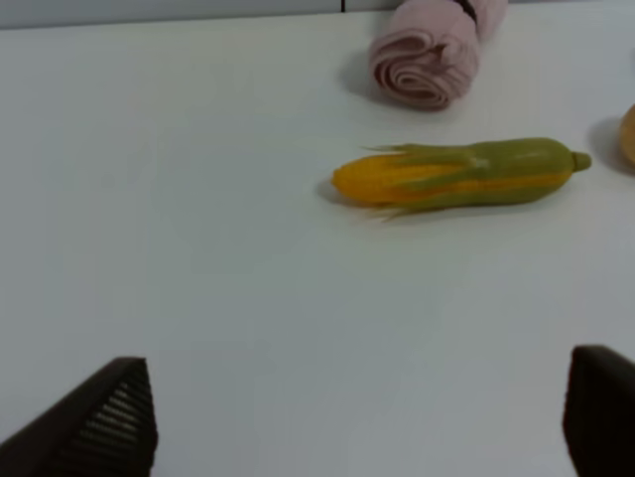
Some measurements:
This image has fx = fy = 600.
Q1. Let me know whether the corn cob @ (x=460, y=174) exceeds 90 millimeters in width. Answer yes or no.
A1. No.

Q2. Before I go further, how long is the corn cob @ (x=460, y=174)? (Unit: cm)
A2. It measures roughly 19.8 centimeters.

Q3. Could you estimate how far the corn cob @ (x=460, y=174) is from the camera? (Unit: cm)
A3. The depth is 43.5 centimeters.

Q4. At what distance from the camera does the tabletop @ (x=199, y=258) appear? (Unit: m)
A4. 0.429 meters or so.

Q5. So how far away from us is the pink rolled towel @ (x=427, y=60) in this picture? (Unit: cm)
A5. 48.1 centimeters, roughly.

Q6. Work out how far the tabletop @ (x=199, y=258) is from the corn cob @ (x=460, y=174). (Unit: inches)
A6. Roughly 7.7 inches.

